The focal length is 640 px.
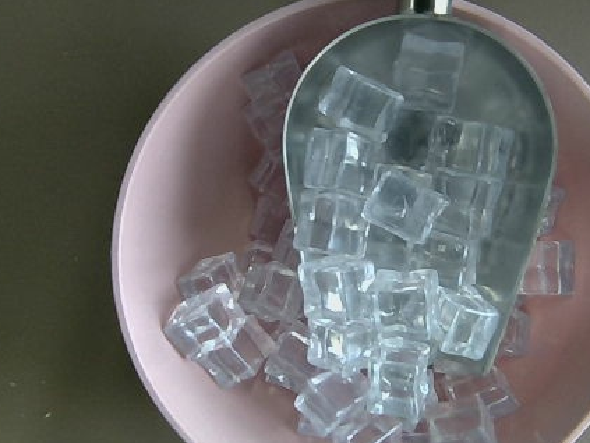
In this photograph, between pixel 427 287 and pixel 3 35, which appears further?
pixel 3 35

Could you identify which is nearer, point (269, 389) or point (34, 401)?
point (269, 389)

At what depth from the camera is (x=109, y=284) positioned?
1.133 ft

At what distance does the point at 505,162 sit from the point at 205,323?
0.445 feet

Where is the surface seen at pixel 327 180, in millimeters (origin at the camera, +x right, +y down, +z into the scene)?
(13, -16, 250)

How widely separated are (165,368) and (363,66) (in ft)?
0.461

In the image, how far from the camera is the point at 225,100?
10.66 inches

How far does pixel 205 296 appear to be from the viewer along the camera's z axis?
0.274 m

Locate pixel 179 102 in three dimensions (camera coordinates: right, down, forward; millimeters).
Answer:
(-43, -44, 244)

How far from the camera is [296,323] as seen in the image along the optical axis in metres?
0.281

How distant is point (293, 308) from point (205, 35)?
153 mm

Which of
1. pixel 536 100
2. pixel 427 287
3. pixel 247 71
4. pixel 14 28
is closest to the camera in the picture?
pixel 536 100

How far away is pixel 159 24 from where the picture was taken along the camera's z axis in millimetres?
340

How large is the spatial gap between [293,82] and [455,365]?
0.134 m

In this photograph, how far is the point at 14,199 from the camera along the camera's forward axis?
347 mm

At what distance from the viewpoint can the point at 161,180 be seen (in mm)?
261

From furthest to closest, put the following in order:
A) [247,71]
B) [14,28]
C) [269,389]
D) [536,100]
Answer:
1. [14,28]
2. [269,389]
3. [247,71]
4. [536,100]

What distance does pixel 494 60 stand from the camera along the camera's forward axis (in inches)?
8.89

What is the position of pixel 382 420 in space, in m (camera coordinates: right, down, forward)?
(0.036, 0.081, 0.259)

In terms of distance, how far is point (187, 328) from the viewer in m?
0.267

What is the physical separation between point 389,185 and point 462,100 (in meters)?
0.043

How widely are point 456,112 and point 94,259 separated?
0.670ft

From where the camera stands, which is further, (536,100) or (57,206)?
(57,206)
